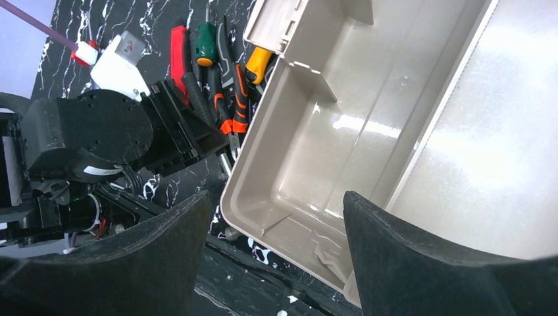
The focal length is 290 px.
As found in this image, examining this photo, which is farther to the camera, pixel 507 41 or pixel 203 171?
pixel 203 171

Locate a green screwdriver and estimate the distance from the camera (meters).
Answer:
(206,35), 0.406 meters

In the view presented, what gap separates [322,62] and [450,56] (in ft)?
0.464

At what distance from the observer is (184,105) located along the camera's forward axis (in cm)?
32.3

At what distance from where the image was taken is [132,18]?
1.630 ft

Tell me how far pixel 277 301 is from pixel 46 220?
34.2cm

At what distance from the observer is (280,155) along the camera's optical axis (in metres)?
0.336

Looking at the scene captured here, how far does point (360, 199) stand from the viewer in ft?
0.419

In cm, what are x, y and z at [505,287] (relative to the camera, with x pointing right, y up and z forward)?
(3.8, -2.1, 4.7)

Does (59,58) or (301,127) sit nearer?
(301,127)

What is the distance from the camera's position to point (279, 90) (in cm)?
27.1

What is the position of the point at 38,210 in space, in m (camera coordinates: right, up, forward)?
(-0.335, -0.068, 0.392)

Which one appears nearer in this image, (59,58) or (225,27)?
(225,27)

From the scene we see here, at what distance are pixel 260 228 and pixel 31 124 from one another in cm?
19.5

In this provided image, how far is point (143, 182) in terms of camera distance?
46.9 centimetres

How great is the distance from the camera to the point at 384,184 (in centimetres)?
32.9

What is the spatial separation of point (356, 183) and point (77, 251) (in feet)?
0.992

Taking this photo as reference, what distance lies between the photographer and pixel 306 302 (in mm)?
366
